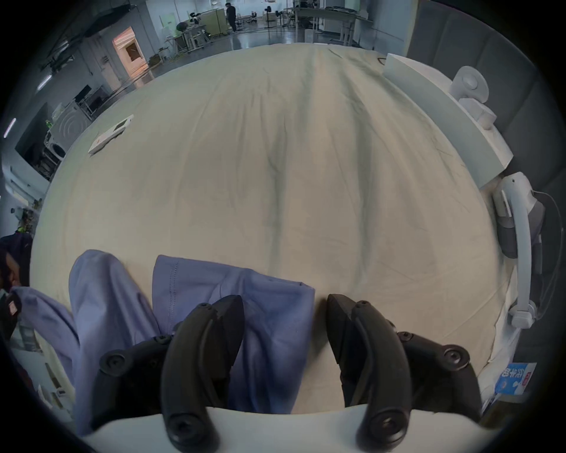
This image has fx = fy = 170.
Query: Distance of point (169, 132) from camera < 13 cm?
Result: No.
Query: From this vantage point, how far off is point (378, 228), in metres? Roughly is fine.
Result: 0.12 m.
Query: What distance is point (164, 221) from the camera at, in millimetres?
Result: 126 mm.
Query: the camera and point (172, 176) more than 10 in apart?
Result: No.
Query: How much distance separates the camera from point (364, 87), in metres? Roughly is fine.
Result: 0.19 m.
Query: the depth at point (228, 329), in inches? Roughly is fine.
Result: 3 in.
